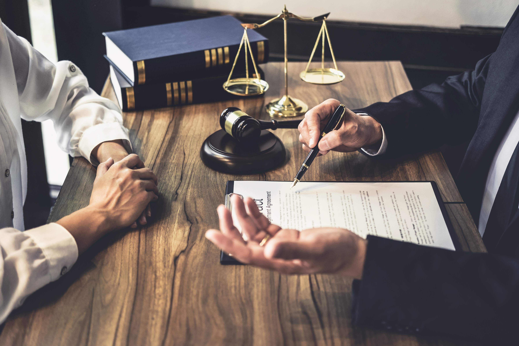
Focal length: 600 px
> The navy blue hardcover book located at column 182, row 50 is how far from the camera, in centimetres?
105.9 centimetres.
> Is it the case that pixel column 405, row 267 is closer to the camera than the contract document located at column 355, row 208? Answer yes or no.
Yes.
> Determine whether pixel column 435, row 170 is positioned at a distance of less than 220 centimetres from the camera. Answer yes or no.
Yes.
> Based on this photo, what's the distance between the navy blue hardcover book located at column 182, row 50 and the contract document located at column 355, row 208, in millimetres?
Straight line: 451 millimetres.
